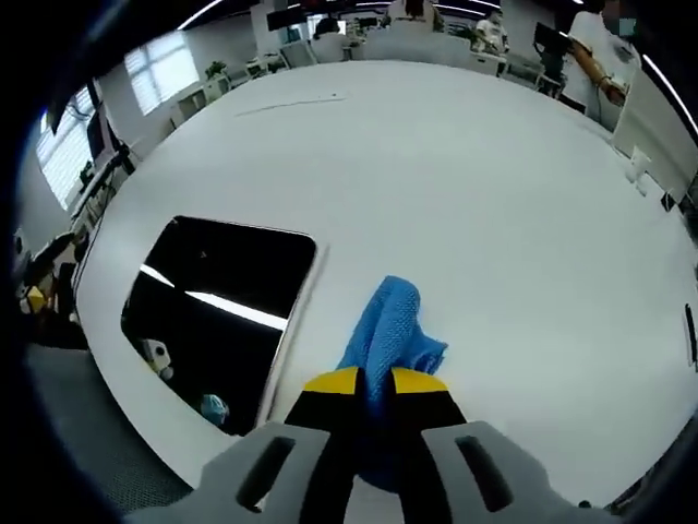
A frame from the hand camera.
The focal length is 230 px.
Q: Guess how far the spot at x=325, y=249 is from the lens.
A: Maybe 0.169 metres.
Q: The spot at x=473, y=127 is how far from the camera?
A: Depth: 0.274 metres.
Q: Does the spot at x=422, y=128 appear deeper in the image than the spot at x=253, y=94? (yes/no)
A: No
Q: Report the depth value at the spot at x=286, y=143.
A: I'd say 0.277 metres.
Q: Tell me the distance from the camera to the spot at x=305, y=93.
A: 0.428 metres from the camera.
Q: what is distance of the spot at x=286, y=399 to the camera
A: Approximately 0.115 metres.
Q: Between the spot at x=286, y=143 and the spot at x=325, y=249, what's the distance?
A: 0.207 metres or so.
